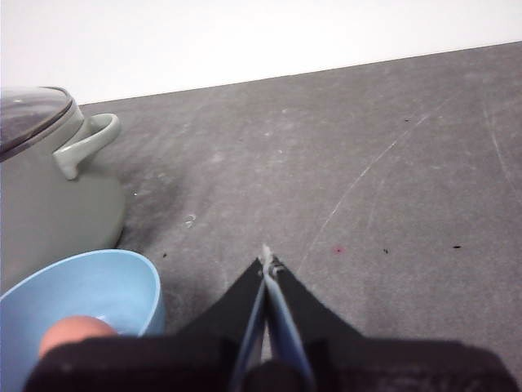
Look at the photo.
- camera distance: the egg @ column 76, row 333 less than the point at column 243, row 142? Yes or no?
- Yes.
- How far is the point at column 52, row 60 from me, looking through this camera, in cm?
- 80.6 centimetres.
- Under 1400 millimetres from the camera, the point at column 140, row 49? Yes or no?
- Yes.
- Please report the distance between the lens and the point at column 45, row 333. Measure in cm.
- 24.3 centimetres.
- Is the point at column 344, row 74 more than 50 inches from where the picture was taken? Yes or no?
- No.
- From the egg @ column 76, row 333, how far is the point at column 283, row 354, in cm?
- 19.1 centimetres.
